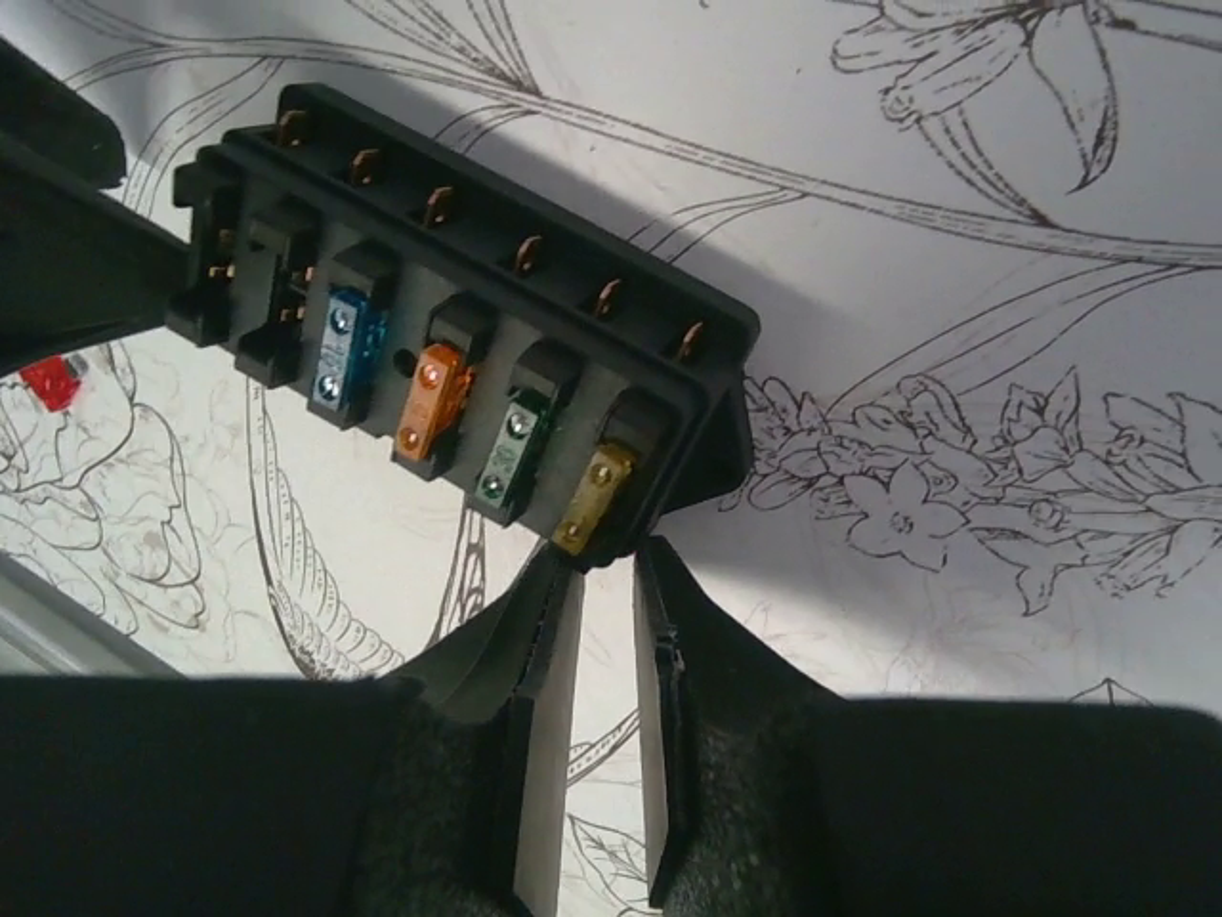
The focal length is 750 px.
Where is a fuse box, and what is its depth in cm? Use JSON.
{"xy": [537, 363], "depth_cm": 11.1}
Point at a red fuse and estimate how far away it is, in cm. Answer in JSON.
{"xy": [52, 377], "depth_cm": 20.0}
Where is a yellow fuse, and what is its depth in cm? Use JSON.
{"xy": [608, 469], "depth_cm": 11.3}
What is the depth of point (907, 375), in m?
0.123
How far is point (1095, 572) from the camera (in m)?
0.125
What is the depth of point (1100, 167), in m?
0.102
